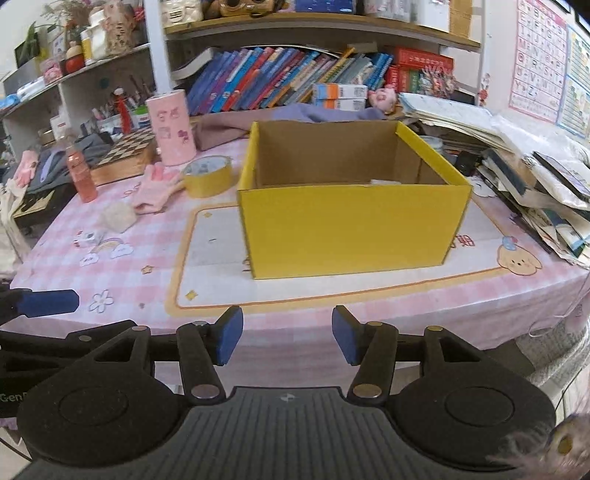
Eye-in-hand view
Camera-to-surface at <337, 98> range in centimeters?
Approx. 68.6 cm

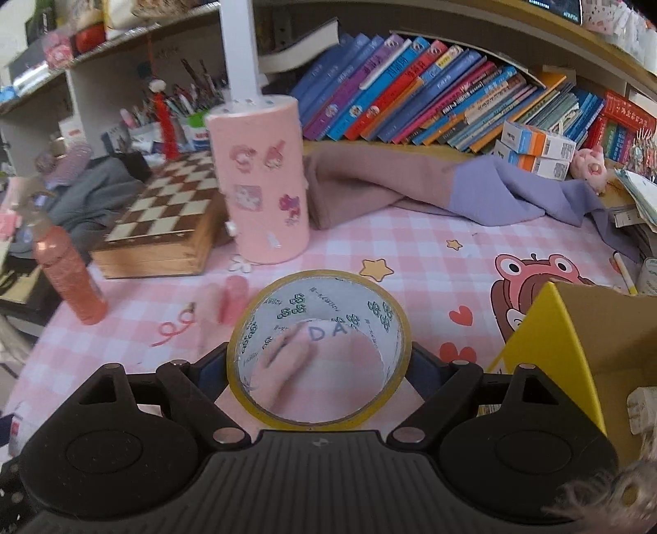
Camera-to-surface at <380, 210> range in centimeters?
Approx. 40.2 cm

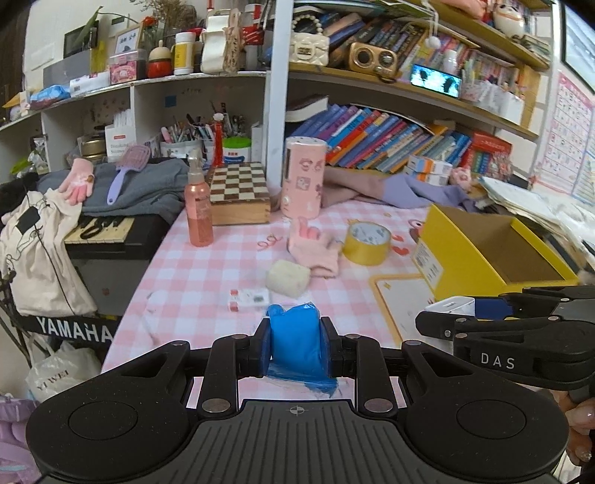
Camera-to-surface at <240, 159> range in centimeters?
Approx. 76.2 cm

